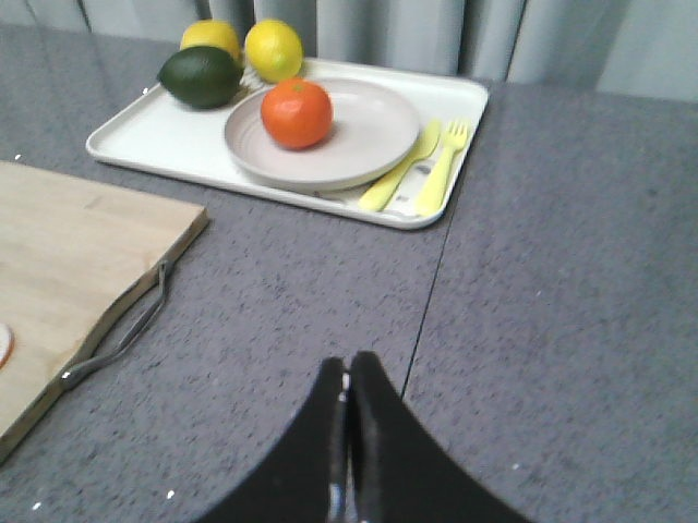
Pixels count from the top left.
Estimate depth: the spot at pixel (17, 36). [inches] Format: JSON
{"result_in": 31.2}

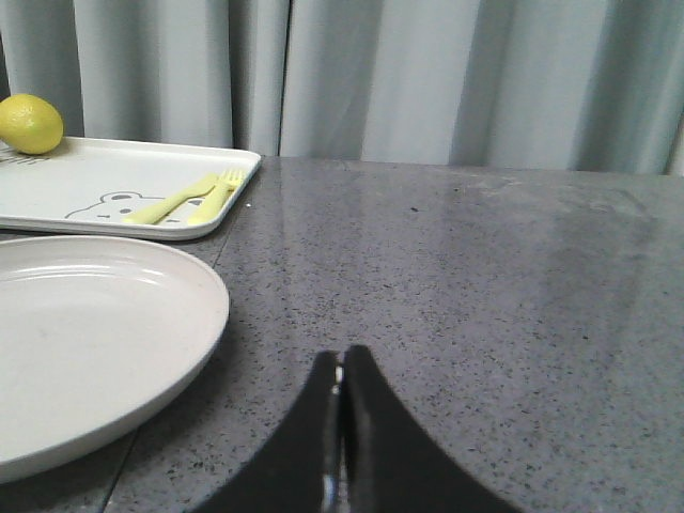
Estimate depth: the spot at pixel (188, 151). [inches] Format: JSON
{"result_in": 25.4}

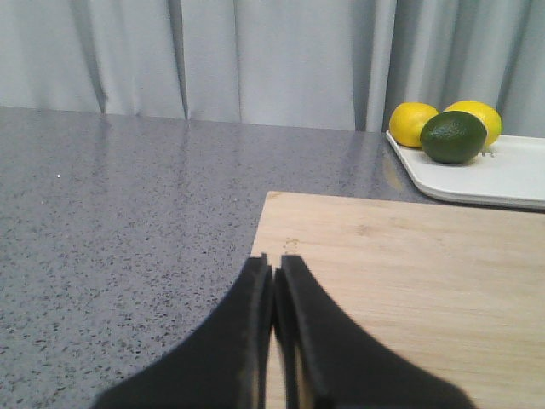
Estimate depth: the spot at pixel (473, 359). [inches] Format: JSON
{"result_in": 7.9}

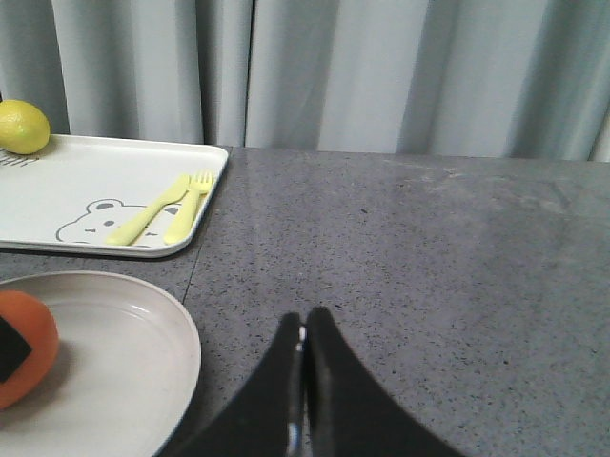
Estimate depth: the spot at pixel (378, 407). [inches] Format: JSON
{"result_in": 2.8}

